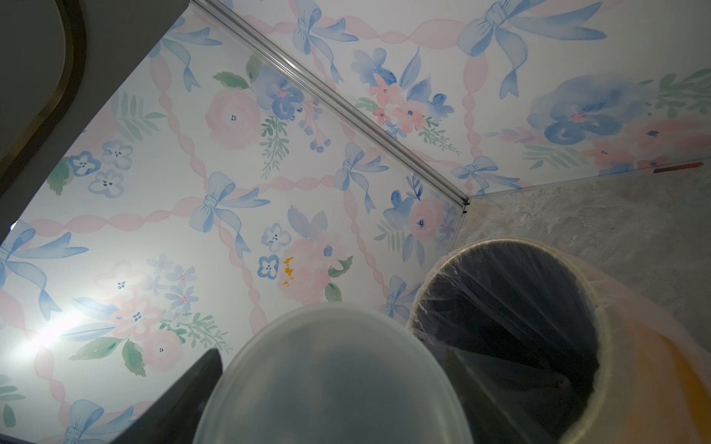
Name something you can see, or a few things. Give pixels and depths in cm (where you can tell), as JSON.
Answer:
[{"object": "orange plastic-lined bin", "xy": [600, 307], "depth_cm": 19.7}, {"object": "translucent grey lid", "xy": [334, 376]}]

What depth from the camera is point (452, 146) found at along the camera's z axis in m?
0.670

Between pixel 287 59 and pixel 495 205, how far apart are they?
0.691m

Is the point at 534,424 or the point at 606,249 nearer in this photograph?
the point at 534,424

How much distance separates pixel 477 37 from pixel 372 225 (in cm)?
47.5

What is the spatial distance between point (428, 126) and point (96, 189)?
0.779m

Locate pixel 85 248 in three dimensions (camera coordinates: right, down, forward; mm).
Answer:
(-537, 52, 524)

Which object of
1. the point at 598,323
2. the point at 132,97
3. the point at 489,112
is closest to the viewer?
the point at 598,323

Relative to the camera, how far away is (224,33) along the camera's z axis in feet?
2.136

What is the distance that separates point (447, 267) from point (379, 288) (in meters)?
0.411

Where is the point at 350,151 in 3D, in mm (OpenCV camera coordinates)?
(32, -199, 749)

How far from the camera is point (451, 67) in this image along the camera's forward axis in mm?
486

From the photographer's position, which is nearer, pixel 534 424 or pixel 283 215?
pixel 534 424

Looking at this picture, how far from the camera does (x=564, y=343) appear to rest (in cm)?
33.7

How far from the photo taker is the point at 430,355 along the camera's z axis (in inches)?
3.51

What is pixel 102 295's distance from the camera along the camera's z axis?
1.753 feet

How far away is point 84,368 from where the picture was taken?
0.531 metres

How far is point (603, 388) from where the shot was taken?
0.575 feet
